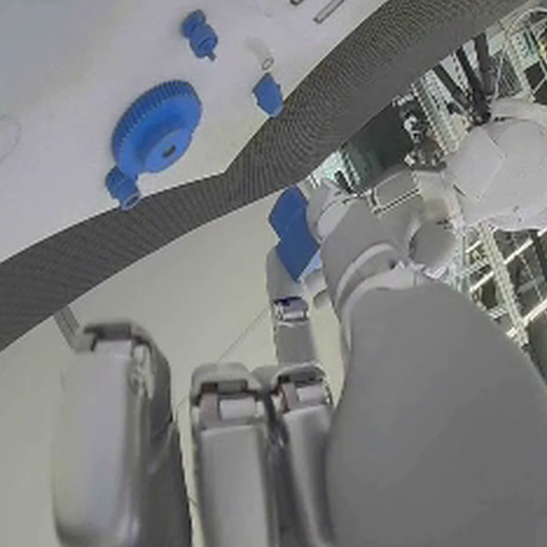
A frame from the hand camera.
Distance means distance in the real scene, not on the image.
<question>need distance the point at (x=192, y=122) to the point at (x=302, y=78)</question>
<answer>5 inches</answer>
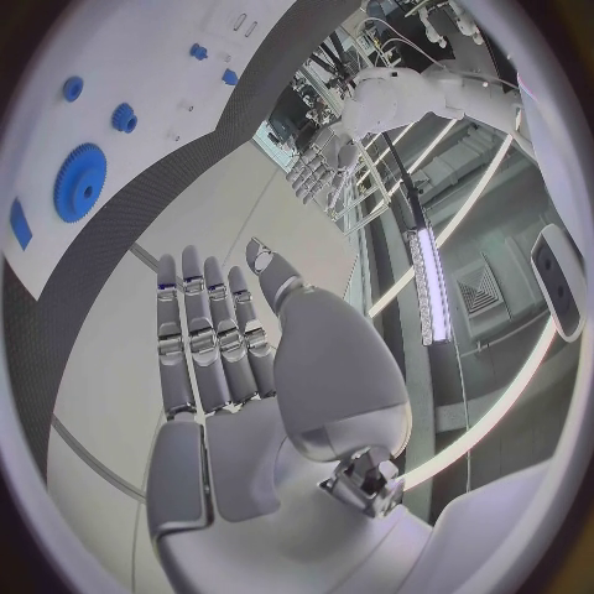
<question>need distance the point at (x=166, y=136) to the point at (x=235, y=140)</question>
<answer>16 inches</answer>
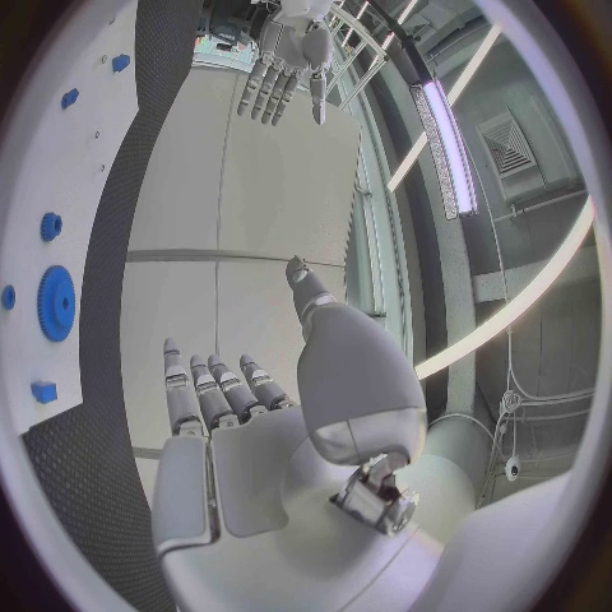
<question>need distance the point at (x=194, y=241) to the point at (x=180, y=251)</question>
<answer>3 inches</answer>
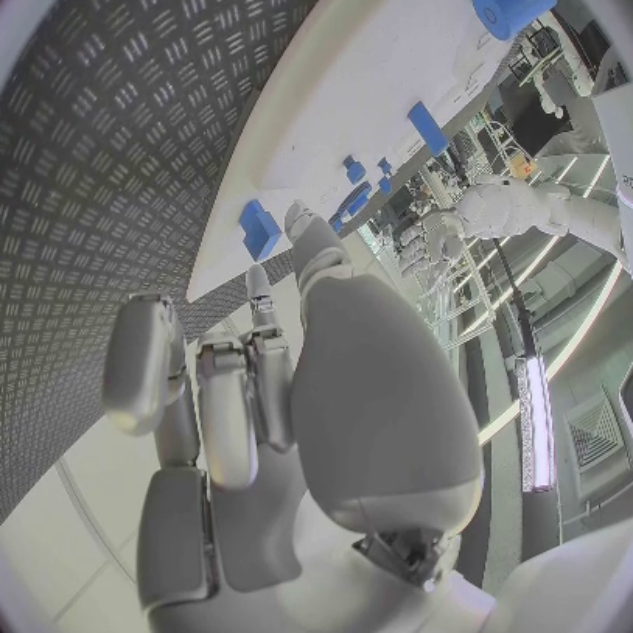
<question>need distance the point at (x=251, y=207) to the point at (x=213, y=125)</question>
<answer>2 inches</answer>
